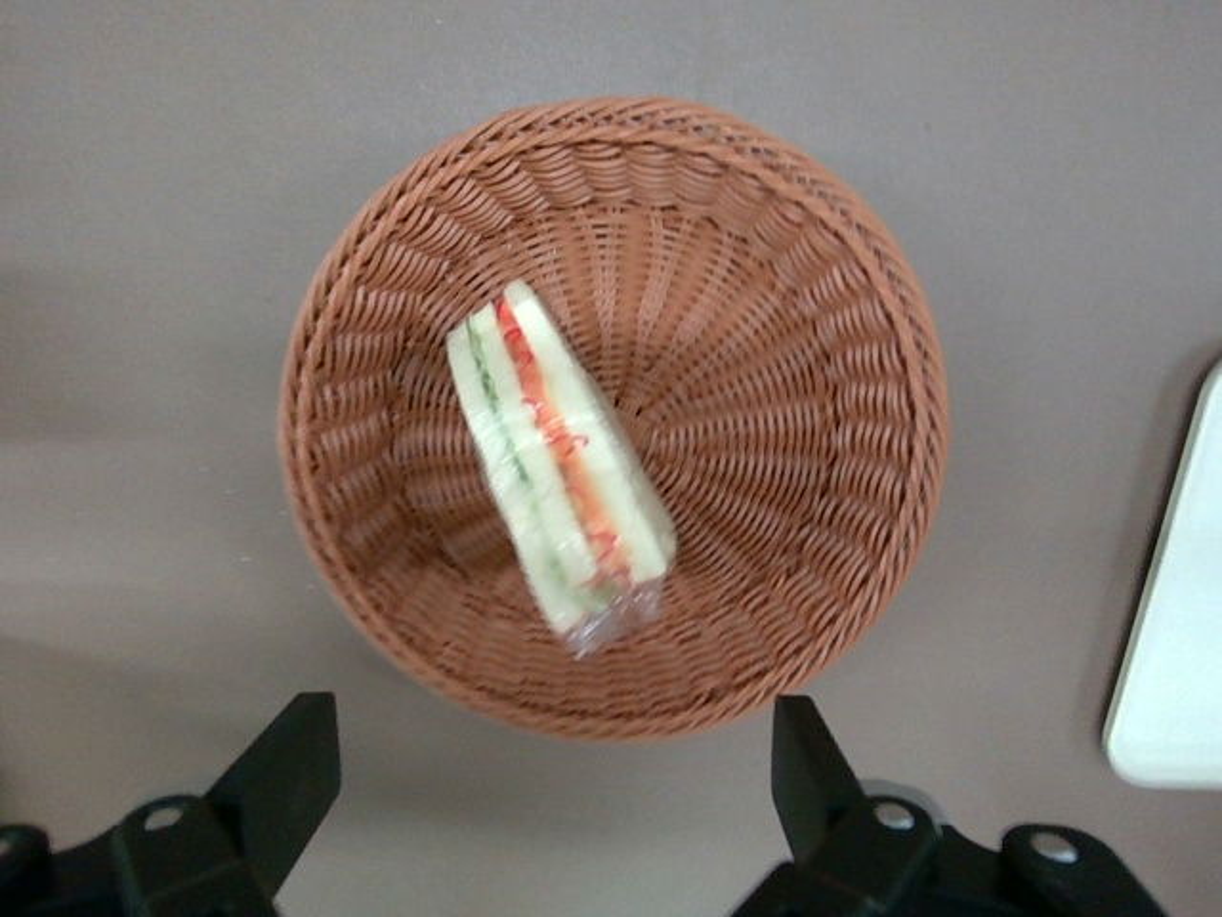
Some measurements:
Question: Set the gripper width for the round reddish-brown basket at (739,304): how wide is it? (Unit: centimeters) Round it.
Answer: 29

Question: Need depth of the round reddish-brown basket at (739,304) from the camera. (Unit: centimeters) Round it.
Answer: 35

